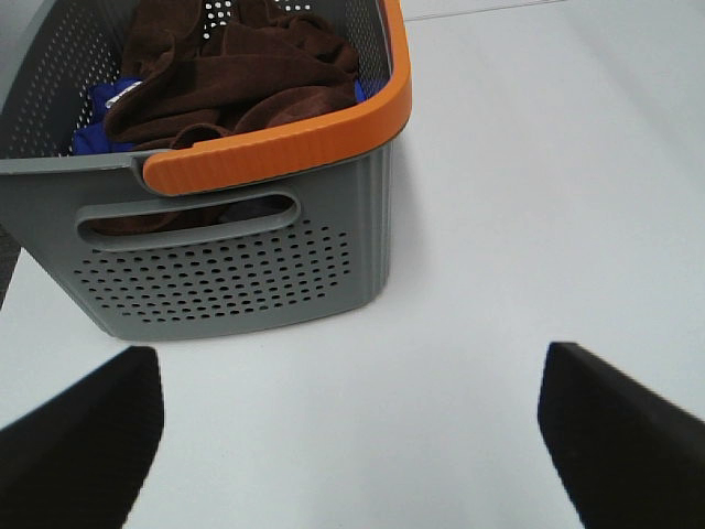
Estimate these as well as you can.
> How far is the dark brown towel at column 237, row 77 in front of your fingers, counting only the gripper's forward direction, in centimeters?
34.3 centimeters.
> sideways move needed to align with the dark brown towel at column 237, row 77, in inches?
Left: 3.3 inches.
